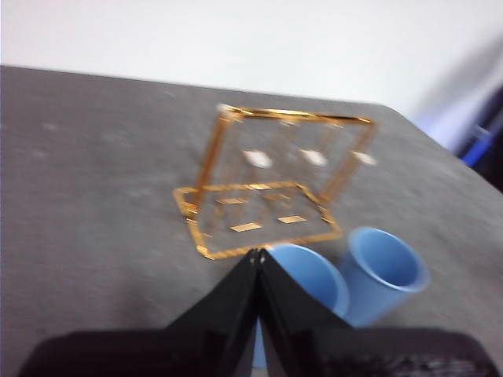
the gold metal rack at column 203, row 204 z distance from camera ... 51 cm
